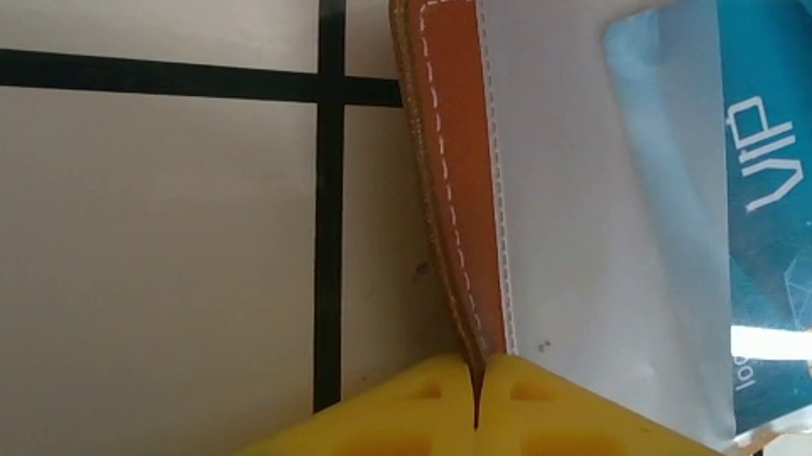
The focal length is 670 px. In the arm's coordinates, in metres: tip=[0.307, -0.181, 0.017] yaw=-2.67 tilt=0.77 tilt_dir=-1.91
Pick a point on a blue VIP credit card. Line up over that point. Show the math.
Blue VIP credit card: pixel (765, 97)
Where the gripper would land: (445, 376)
Offset right in the picture ≈ 0.049 m
Offset up in the picture ≈ 0.043 m
Picture right, in the arm's axes = (cos(yaw), sin(yaw)) = (cos(-2.67), sin(-2.67)) = (-0.891, -0.454)
Picture up, in the arm's axes = (-sin(yaw), cos(yaw)) = (0.454, -0.891)
Move = offset right * picture right + offset up * picture up = 0.049 * (-0.891, -0.454) + 0.043 * (0.454, -0.891) = (-0.024, -0.061) m
Goal = tip + move = (0.307, -0.181) + (-0.024, -0.061) = (0.283, -0.242) m
Distance to move = sqrt((-0.024)^2 + (-0.061)^2) = 0.066 m
Lined up before moving (within 0.02 m)? 0.066 >= 0.02, so no
